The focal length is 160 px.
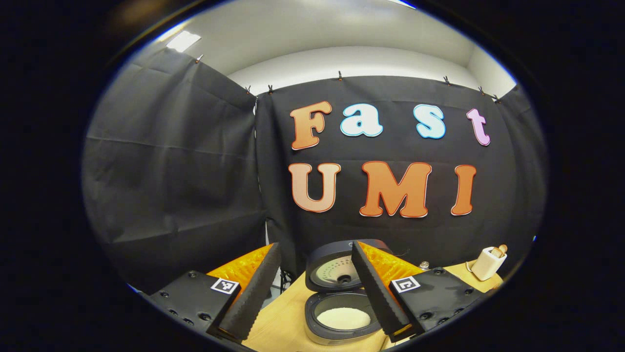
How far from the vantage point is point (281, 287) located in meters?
1.019

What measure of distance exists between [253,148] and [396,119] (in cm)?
92.5

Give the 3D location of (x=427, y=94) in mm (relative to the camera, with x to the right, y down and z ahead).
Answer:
(698, -572, 619)

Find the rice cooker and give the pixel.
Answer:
(342, 312)

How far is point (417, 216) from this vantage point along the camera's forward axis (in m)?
0.643

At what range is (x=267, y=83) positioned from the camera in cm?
105.8

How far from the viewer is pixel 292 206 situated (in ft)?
3.247

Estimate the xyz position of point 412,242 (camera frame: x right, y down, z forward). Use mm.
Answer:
(533, 395, 639)

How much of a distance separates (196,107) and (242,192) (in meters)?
0.616

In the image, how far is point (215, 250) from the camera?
57.7 centimetres

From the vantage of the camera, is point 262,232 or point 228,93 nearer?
point 228,93

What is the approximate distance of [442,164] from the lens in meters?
0.596

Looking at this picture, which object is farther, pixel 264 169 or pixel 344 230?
pixel 264 169

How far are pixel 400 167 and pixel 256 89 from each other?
1.284m

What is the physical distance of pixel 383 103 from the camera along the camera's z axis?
2.415 ft

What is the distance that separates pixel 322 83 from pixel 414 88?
606mm

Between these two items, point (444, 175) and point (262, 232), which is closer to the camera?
point (444, 175)

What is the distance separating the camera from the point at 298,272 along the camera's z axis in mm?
1047
